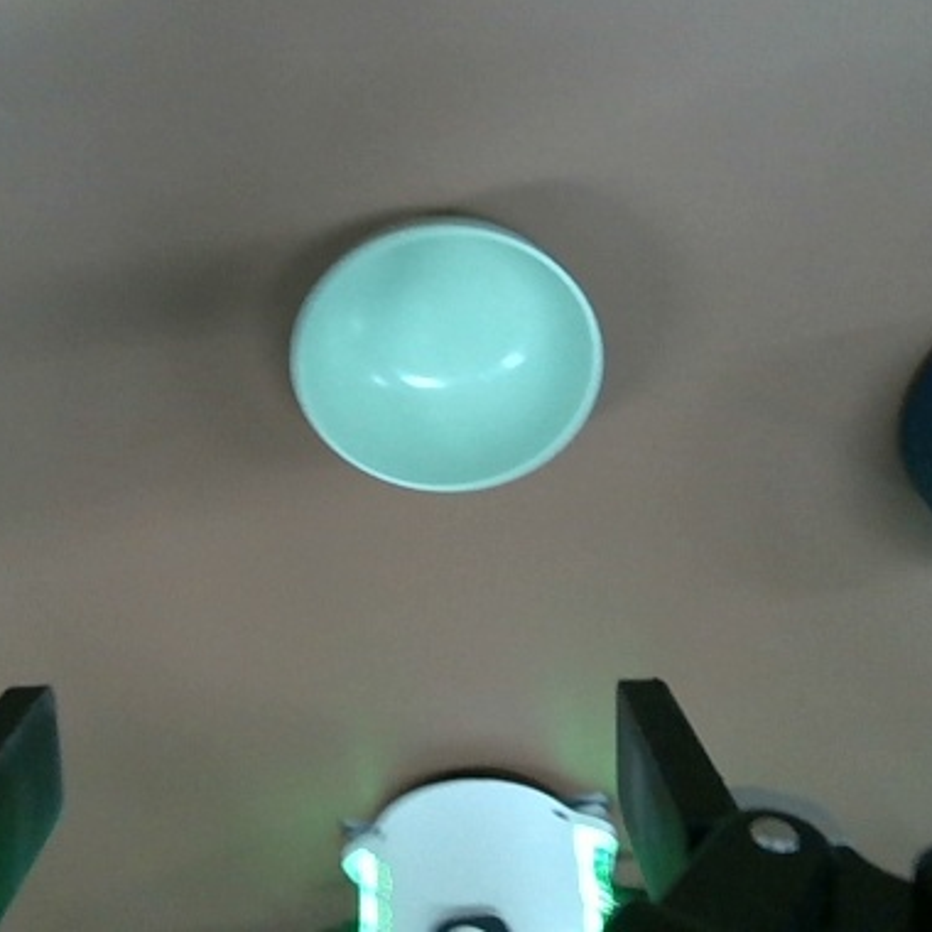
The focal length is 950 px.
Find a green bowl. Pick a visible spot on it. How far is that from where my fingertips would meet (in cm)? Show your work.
Where the fingertips would meet: pixel (340, 692), depth ≈ 16.4 cm
Green bowl: pixel (450, 349), depth ≈ 46.6 cm
Forward = object depth - fingertip depth = 46.6 - 16.4 = 30.2 cm
Right of the fingertips ≈ 3.4 cm
Down from the fingertips ≈ -5.9 cm
Straight-line distance = √(forward² + right² + down²) = √(30.2² + 3.4² + (-5.9)²) = 31.0 cm
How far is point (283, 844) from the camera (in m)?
0.681
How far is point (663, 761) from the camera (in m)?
0.122
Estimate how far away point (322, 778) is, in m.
0.644
